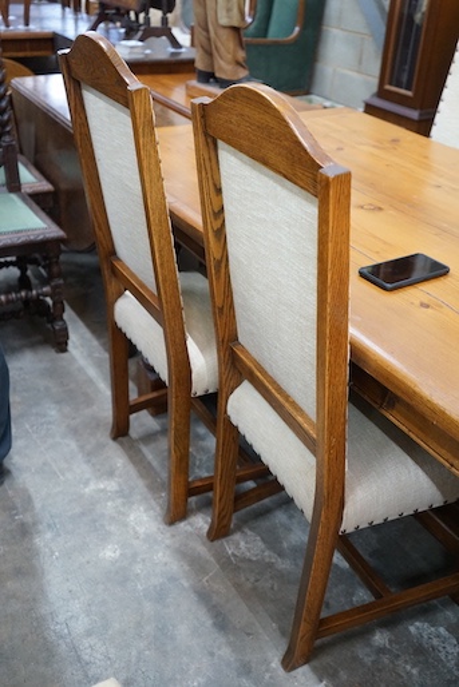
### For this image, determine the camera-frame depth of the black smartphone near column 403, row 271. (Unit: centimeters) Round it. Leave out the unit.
170

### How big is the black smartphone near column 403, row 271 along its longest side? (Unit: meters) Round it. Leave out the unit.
0.14

